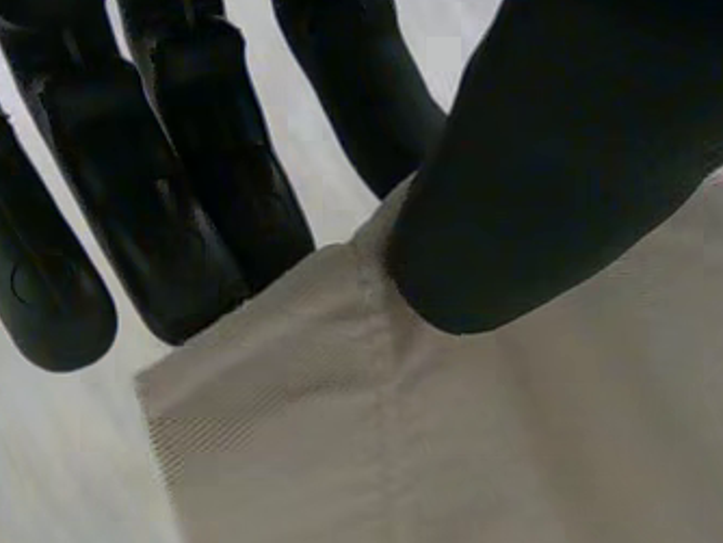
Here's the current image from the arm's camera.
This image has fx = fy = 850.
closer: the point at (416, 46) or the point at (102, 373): The point at (102, 373)
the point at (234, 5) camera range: 74 cm
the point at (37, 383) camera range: 57 cm
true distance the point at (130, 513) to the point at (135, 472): 3 cm
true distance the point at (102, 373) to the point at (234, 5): 34 cm
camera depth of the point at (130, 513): 55 cm
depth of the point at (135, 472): 56 cm
